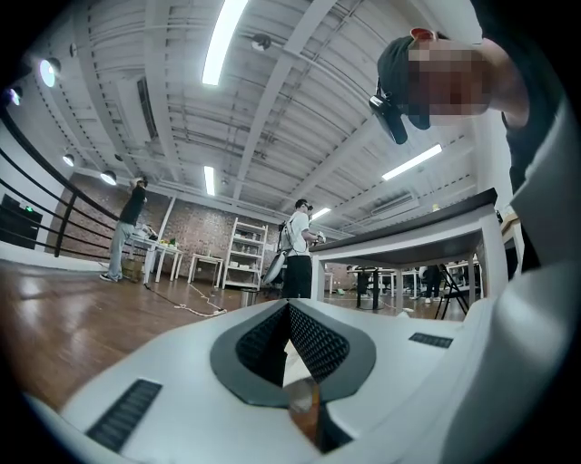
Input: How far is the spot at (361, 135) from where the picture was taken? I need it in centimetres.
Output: 193.3 centimetres
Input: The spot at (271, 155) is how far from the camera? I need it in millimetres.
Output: 2912 millimetres
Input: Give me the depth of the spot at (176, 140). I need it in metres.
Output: 2.351 metres
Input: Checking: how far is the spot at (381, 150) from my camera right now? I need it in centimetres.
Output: 235.8 centimetres
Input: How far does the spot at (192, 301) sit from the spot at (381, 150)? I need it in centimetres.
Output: 446.7 centimetres
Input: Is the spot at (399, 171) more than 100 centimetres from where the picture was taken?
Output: yes
